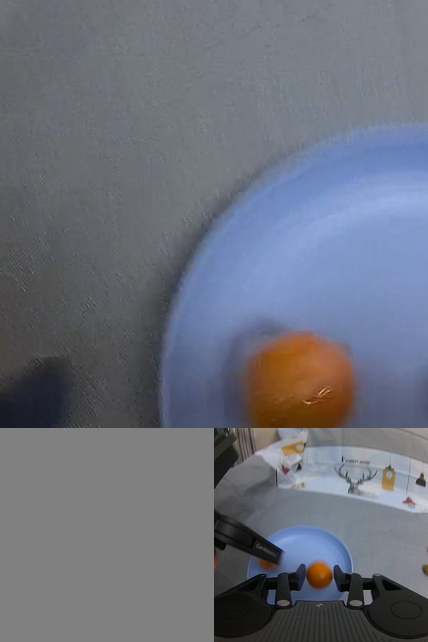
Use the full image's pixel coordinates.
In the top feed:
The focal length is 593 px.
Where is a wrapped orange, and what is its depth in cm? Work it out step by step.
Position in the image: (299, 389)
Edge pixels: (244, 389), (356, 389)
Span in the image = 356 - 244 = 112 px
Real span ≈ 3.6 cm
Depth = focal length · real span / span in the image = 593 · 3.6 / 112 = 19.1 cm
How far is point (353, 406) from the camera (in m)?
0.197
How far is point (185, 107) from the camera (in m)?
0.258
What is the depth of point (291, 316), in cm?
20.9
